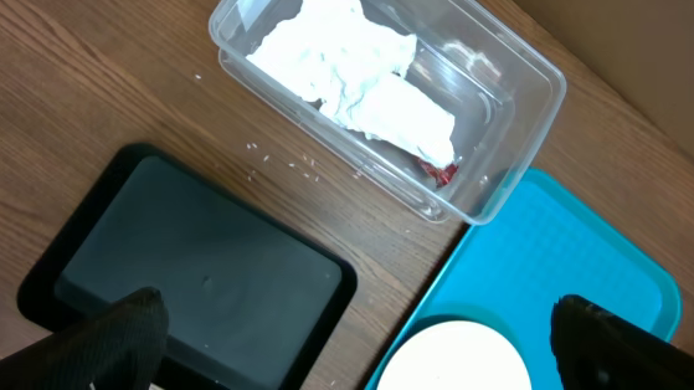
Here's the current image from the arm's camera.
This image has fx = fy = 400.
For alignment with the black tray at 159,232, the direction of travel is left.
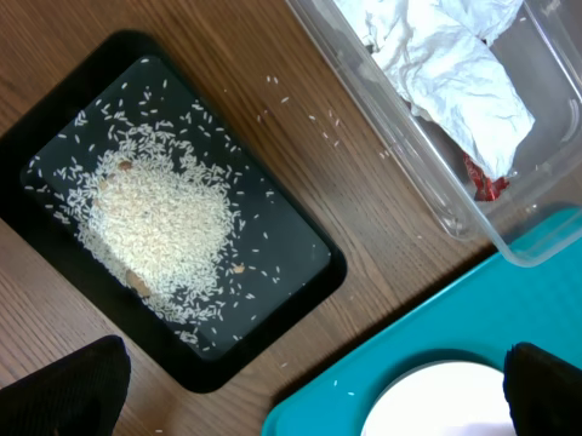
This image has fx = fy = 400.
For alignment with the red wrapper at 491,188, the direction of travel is right.
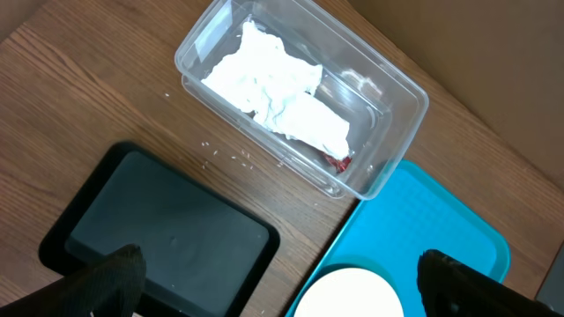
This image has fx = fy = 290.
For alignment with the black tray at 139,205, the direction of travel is left.
